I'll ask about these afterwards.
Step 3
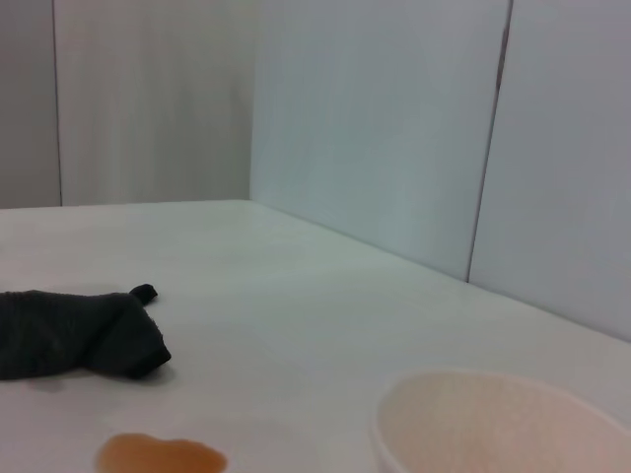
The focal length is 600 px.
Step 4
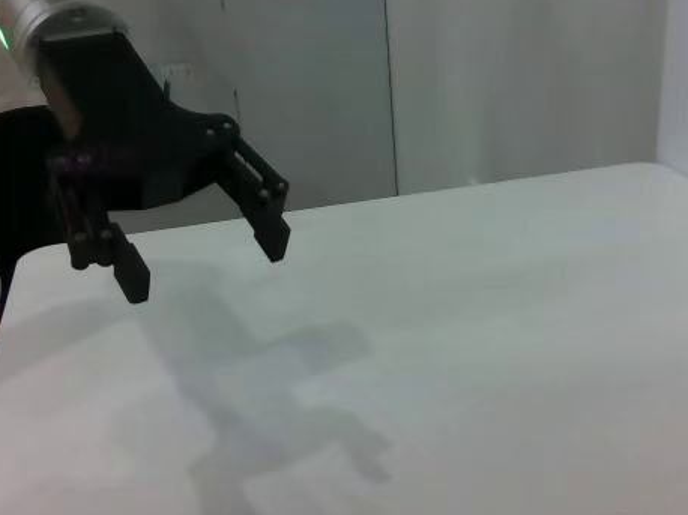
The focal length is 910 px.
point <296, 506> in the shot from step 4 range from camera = 44.3 centimeters.
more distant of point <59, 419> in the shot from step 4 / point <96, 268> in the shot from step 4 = Point <96, 268> in the shot from step 4.
